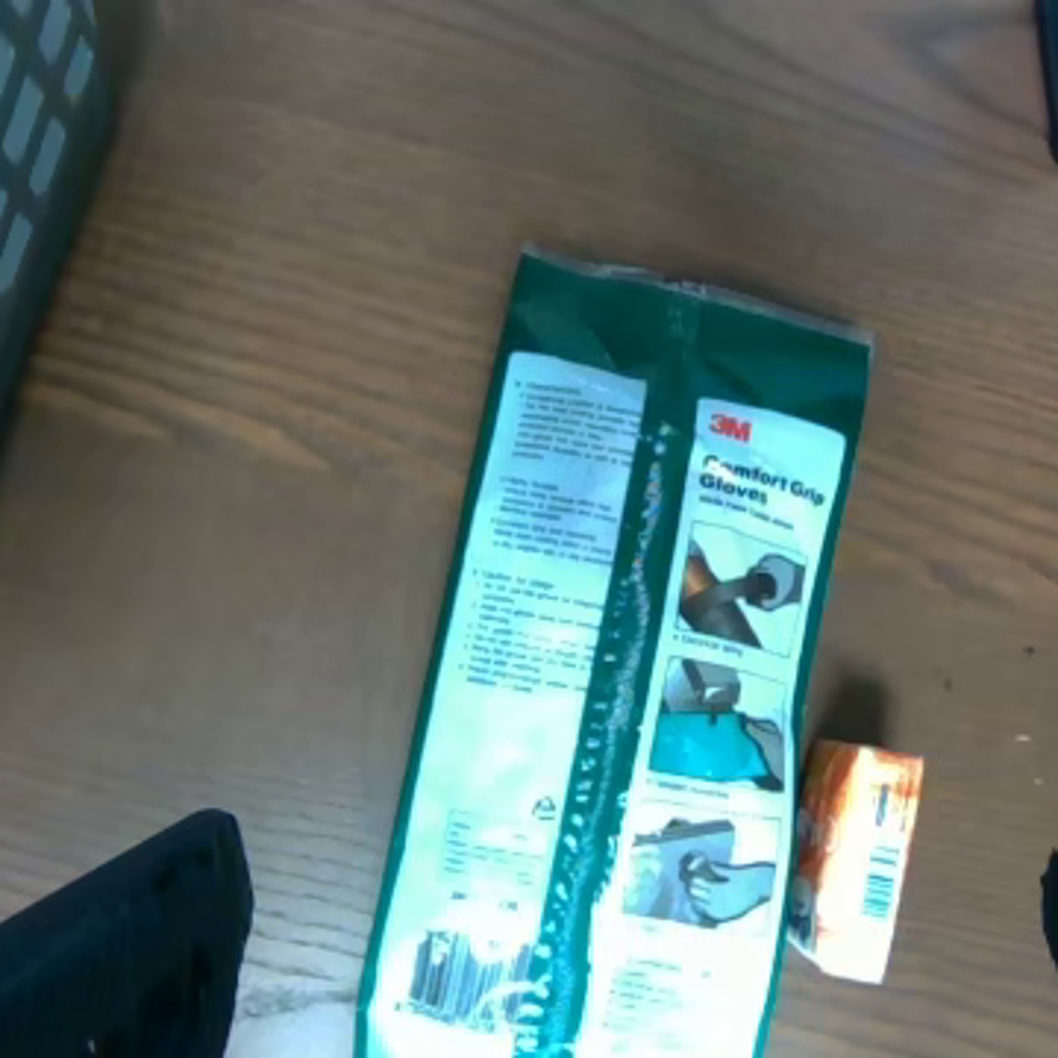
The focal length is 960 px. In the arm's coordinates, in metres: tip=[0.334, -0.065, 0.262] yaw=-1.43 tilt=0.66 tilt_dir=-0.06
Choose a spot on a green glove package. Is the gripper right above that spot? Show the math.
Green glove package: at (580, 921)
Spot straight below the gripper: (532, 757)
Offset right in the picture ≈ 0.018 m
Offset up in the picture ≈ -0.052 m
Picture right, in the arm's axes = (cos(yaw), sin(yaw)) = (cos(-1.43), sin(-1.43)) = (0.140, -0.990)
Picture up, in the arm's axes = (-sin(yaw), cos(yaw)) = (0.990, 0.140)
Move = offset right × picture right + offset up × picture up = 0.018 × (0.140, -0.990) + (-0.052) × (0.990, 0.140) = (-0.049, -0.025) m
Target = tip + move = (0.334, -0.065) + (-0.049, -0.025) = (0.285, -0.090) m
Length of the move = √((-0.049)² + (-0.025)²) = 0.055 m
Lined up (within 0.02 m)? 0.055 ≥ 0.02, so no
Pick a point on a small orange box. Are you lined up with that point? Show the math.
Small orange box: at (859, 803)
Spot straight below the gripper: (532, 757)
Offset right in the picture ≈ 0.110 m
Offset up in the picture ≈ -0.015 m
Picture right, in the arm's axes = (cos(yaw), sin(yaw)) = (cos(-1.43), sin(-1.43)) = (0.140, -0.990)
Picture up, in the arm's axes = (-sin(yaw), cos(yaw)) = (0.990, 0.140)
Move = offset right × picture right + offset up × picture up = 0.110 × (0.140, -0.990) + (-0.015) × (0.990, 0.140) = (0.001, -0.111) m
Target = tip + move = (0.334, -0.065) + (0.001, -0.111) = (0.335, -0.176) m
Length of the move = √(0.001² + (-0.111)²) = 0.111 m
Lined up (within 0.02 m)? 0.111 ≥ 0.02, so no
